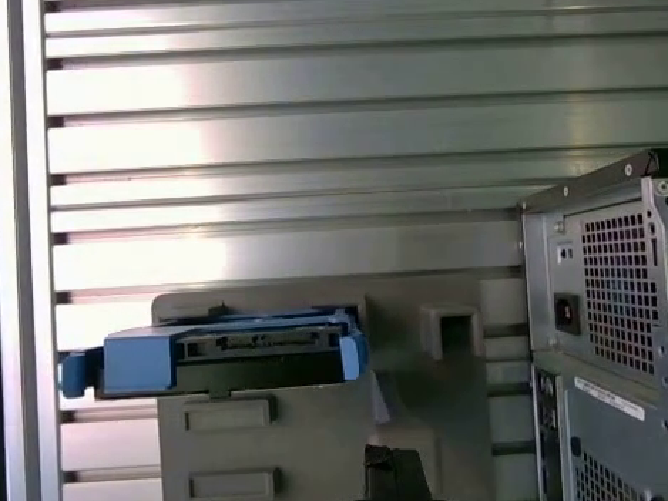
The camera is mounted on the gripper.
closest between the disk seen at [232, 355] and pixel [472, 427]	the disk seen at [232, 355]
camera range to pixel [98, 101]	0.390 m
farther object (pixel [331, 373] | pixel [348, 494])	pixel [348, 494]
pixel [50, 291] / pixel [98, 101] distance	0.133 m
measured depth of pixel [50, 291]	0.386 m
